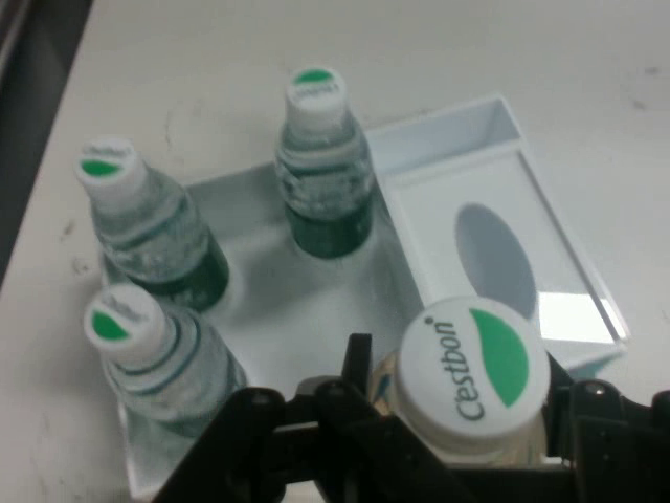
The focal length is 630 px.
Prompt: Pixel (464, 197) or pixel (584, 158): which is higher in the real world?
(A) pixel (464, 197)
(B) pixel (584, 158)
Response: A

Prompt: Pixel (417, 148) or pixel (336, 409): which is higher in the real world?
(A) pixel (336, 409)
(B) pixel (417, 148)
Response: A

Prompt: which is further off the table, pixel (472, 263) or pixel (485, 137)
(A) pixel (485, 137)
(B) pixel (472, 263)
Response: B

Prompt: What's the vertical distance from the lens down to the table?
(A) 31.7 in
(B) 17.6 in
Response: B

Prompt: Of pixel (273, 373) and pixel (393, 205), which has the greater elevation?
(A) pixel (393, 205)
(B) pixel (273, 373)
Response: A

